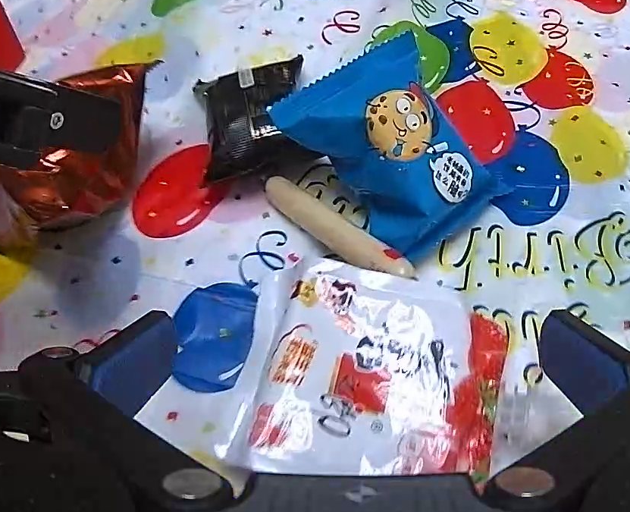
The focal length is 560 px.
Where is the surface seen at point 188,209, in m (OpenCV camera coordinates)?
(-0.055, -0.019, 0.241)

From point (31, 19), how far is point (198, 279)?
0.264 m

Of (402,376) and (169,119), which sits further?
(169,119)

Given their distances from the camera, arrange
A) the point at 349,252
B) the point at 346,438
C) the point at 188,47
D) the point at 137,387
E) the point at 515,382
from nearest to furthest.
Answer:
the point at 137,387 < the point at 346,438 < the point at 515,382 < the point at 349,252 < the point at 188,47

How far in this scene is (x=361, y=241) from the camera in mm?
207

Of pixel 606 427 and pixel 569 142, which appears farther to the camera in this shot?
pixel 569 142

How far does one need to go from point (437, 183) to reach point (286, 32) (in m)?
0.152

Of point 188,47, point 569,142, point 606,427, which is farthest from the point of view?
point 188,47

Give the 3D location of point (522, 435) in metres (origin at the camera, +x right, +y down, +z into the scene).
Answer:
(0.069, 0.063, 0.178)

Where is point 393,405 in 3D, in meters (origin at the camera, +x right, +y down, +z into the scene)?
(0.023, 0.044, 0.163)

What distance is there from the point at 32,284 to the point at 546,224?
0.221 metres

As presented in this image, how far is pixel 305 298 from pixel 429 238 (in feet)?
0.193

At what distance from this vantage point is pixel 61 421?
0.073 meters

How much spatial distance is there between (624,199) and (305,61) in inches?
6.78

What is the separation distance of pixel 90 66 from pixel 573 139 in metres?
0.267

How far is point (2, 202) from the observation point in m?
0.208

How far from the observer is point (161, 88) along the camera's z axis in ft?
0.934

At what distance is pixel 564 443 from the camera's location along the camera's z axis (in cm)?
6.6

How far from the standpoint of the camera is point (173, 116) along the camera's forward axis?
10.71 inches

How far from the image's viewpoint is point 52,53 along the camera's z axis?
316mm

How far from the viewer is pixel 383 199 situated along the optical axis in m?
0.206

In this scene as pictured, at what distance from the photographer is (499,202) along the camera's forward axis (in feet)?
0.741

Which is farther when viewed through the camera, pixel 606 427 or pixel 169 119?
pixel 169 119
